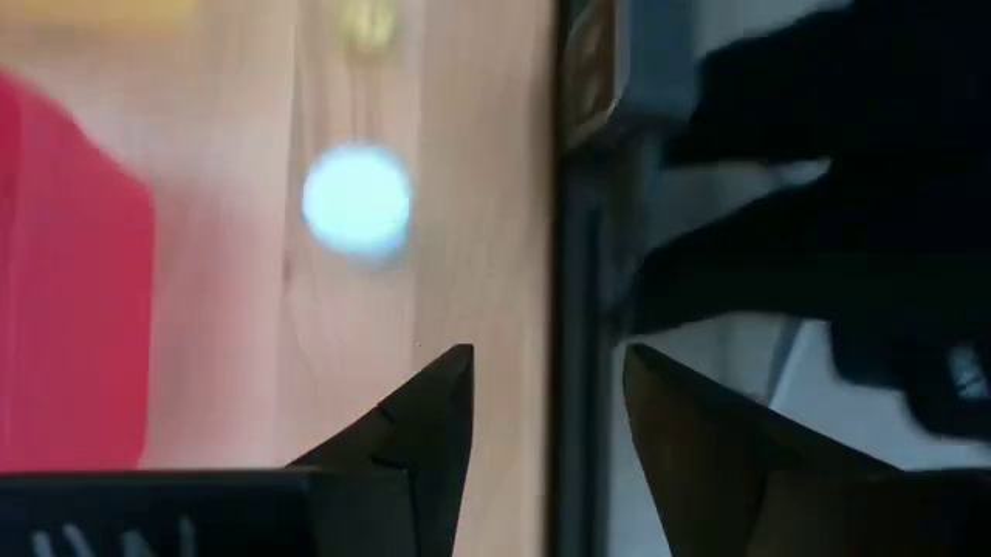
Q: Would nudging the dark metal rail at <581, 232> leftward in the camera's view give it more room from the white cap at <356, 197>?
A: No
Q: Between the claim that the dark metal rail at <581, 232> is further left than the white cap at <356, 197> and the claim that the white cap at <356, 197> is further left than the dark metal rail at <581, 232>, which is mistaken, the first claim or the second claim?
A: The first claim
